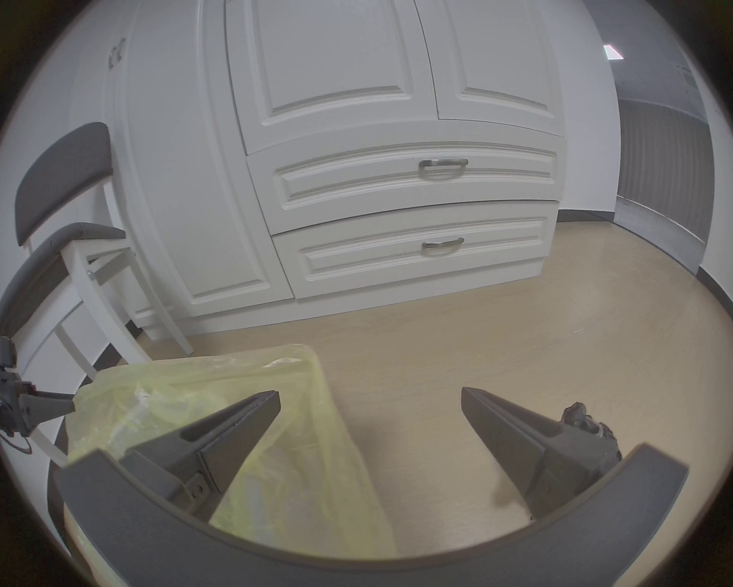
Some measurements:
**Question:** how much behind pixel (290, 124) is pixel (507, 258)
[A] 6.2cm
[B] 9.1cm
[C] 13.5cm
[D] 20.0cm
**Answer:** D

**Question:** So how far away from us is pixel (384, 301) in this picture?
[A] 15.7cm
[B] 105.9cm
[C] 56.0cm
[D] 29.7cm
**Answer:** C

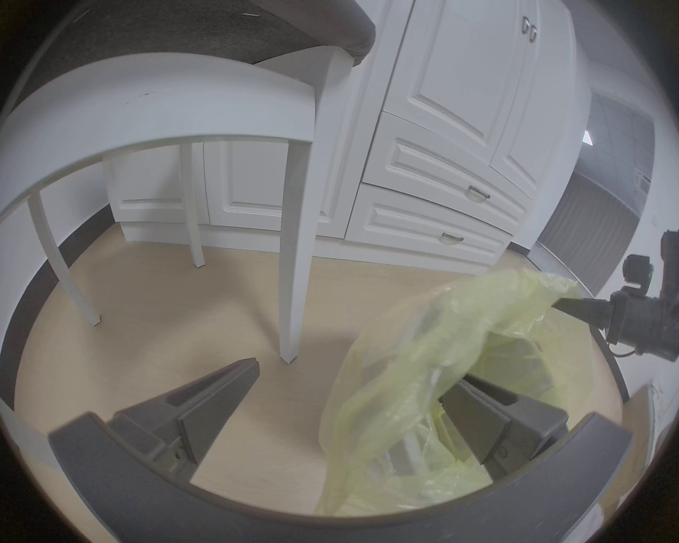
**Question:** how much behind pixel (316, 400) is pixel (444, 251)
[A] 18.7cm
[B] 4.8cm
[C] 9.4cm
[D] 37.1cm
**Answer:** D

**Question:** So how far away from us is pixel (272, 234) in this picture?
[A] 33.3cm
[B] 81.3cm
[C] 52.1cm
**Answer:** C

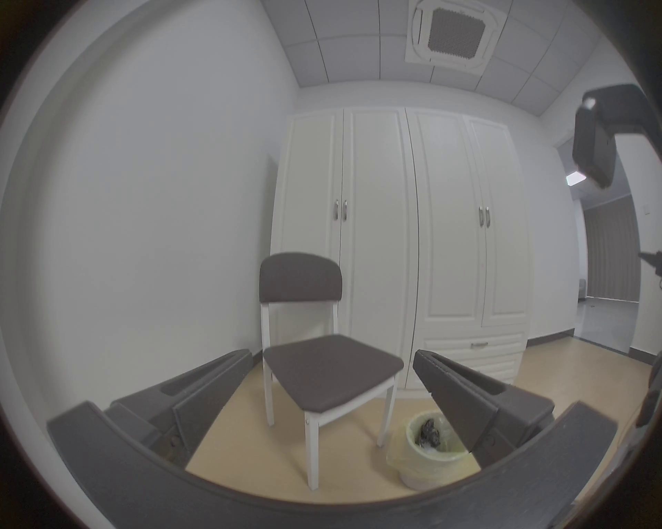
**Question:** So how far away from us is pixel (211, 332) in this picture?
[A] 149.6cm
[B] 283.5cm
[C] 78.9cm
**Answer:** C

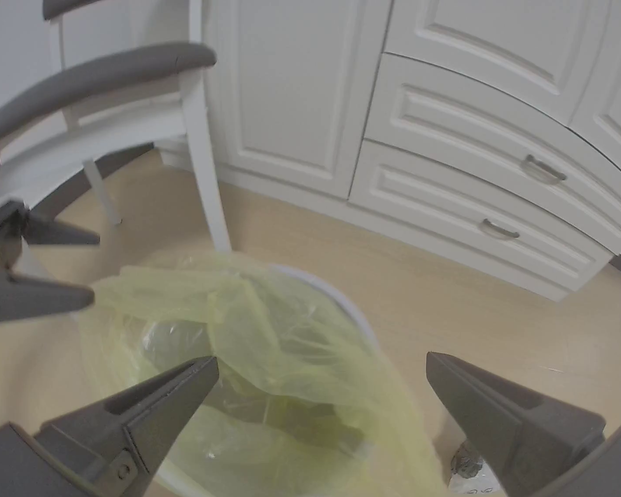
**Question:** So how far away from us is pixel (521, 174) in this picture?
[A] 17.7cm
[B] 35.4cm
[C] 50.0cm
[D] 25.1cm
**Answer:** B

